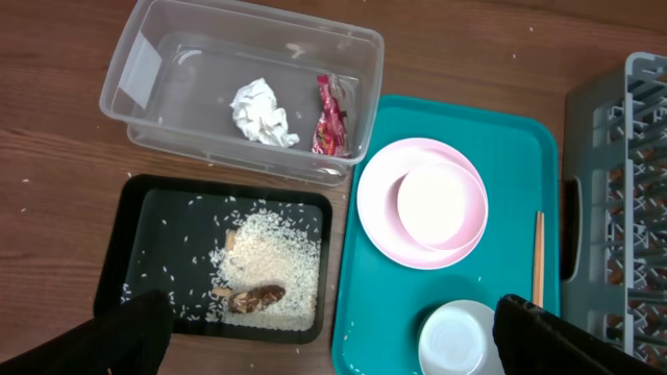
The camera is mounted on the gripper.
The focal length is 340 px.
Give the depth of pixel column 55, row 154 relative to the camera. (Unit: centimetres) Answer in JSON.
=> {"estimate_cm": 46.5}
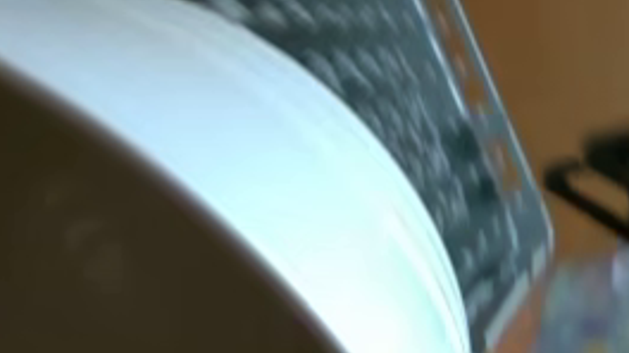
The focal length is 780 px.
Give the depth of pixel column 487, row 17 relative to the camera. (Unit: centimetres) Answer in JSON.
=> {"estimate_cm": 102.6}
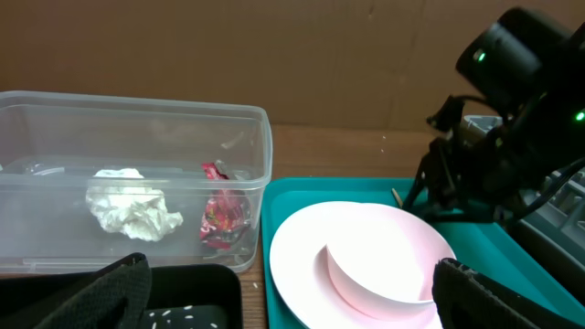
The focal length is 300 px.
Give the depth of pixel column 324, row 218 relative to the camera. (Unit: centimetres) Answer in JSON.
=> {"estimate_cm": 34.7}
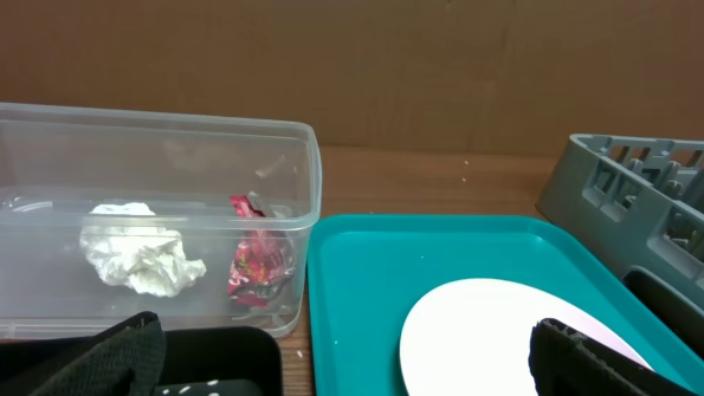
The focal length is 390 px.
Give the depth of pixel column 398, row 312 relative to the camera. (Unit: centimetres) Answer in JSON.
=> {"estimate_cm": 32.7}
